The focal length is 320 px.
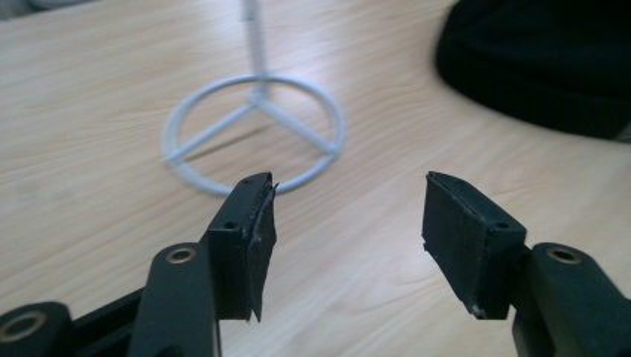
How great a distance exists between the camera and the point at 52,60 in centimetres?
31.3

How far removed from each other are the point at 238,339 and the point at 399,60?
283 millimetres

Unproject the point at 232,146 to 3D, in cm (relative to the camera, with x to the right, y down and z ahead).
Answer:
(-6.3, -2.4, 24.4)

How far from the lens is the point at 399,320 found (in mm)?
169

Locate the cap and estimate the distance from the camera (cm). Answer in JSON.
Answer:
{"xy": [535, 60], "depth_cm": 24.7}

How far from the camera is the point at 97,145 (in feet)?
0.801

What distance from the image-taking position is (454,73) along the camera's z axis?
0.936 feet

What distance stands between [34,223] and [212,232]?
202 millimetres

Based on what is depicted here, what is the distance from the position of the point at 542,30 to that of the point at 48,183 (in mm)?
386

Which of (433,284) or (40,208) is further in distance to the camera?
(40,208)

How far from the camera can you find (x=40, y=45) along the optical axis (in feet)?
1.081

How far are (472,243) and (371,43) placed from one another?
307mm

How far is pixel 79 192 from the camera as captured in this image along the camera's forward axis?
0.217 meters

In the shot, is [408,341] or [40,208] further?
[40,208]

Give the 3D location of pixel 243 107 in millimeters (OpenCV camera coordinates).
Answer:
(-58, -57, 260)

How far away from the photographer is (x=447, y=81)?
0.295 metres

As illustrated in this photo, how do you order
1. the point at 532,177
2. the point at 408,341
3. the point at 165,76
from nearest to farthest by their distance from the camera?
the point at 408,341
the point at 532,177
the point at 165,76

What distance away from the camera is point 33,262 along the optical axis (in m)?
0.186
